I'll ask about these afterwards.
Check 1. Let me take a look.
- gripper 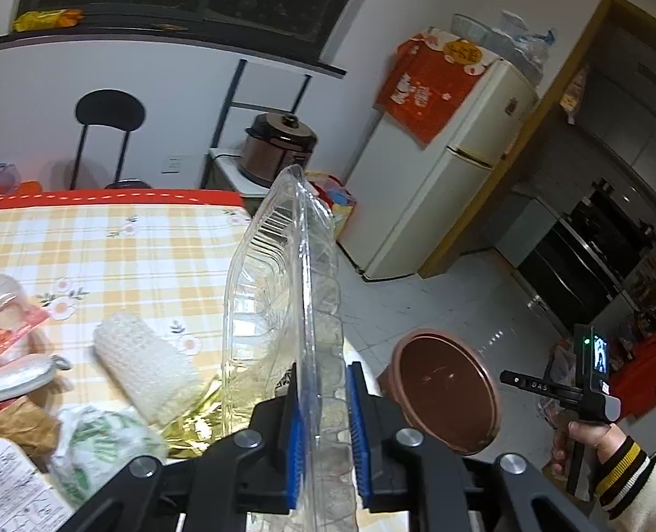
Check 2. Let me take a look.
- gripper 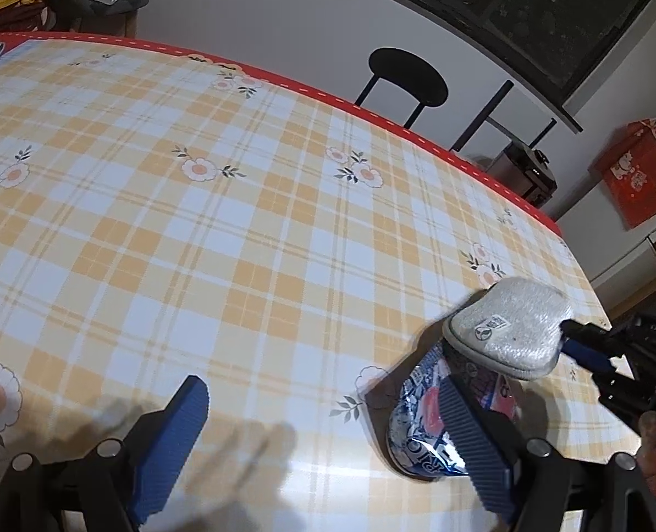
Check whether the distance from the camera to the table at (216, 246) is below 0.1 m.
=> No.
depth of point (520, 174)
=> 1.10 m.
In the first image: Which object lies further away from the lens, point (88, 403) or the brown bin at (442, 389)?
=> The brown bin at (442, 389).
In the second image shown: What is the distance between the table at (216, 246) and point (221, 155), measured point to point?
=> 0.10 m.
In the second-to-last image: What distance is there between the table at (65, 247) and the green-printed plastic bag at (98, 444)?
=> 0.34 m.
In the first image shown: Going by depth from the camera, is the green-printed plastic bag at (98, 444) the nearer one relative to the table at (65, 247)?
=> Yes.
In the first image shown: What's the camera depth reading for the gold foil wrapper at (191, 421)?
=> 0.29 m.
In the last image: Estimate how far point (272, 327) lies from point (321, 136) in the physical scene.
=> 0.25 m.
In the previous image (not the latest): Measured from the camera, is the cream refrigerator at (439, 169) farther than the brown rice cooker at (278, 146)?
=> Yes.
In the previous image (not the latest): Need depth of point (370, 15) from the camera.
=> 1.28 m.
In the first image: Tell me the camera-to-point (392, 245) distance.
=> 1.71 m.
